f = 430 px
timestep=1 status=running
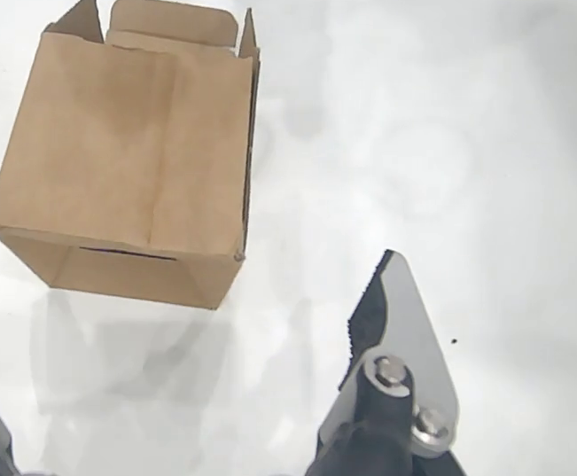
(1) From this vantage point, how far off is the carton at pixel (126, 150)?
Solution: 12.8 centimeters
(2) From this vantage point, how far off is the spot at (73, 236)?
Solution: 11.5 centimeters
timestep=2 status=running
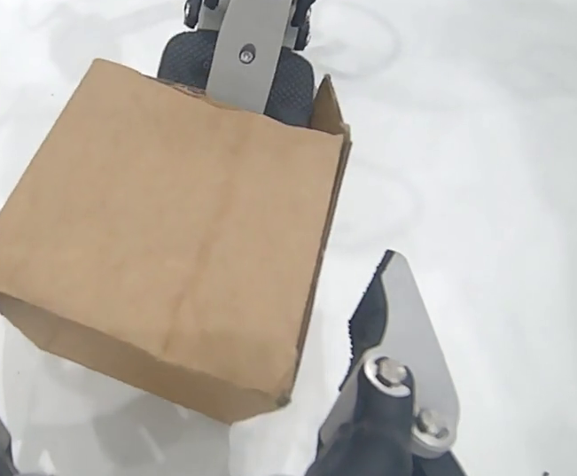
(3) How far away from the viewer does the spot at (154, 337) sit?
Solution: 8.5 centimeters
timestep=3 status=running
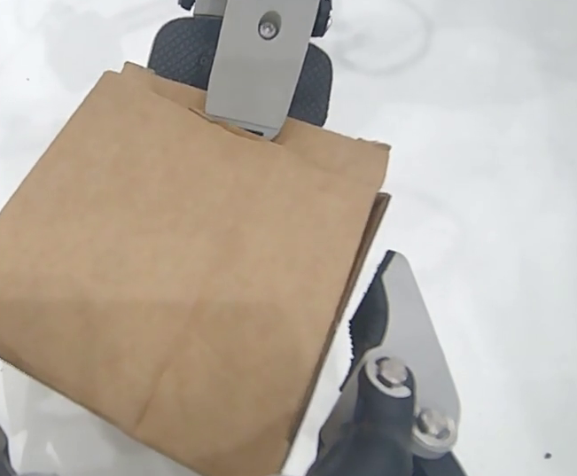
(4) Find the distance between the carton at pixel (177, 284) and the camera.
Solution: 9.2 centimeters
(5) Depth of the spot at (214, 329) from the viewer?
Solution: 9.1 centimeters
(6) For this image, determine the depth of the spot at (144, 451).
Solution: 14.2 centimeters
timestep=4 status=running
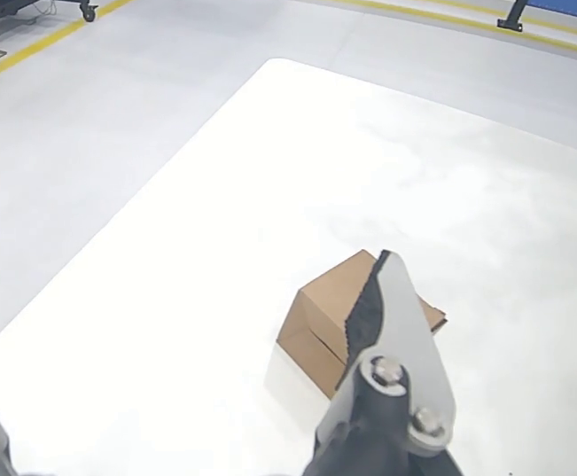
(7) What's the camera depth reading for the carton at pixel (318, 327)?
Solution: 34.8 centimeters
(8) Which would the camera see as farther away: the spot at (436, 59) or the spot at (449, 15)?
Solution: The spot at (449, 15)
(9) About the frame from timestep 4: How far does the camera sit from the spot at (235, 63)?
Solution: 213.2 centimeters
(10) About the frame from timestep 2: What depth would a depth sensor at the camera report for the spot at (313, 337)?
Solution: 18.6 centimeters
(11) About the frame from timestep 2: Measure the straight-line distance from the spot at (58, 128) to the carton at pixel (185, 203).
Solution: 4.1 centimeters
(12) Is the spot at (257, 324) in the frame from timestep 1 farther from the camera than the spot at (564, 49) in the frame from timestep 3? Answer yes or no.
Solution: No
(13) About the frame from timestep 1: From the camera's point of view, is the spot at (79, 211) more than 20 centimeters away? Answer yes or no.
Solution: No
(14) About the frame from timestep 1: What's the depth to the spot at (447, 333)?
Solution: 22.8 centimeters
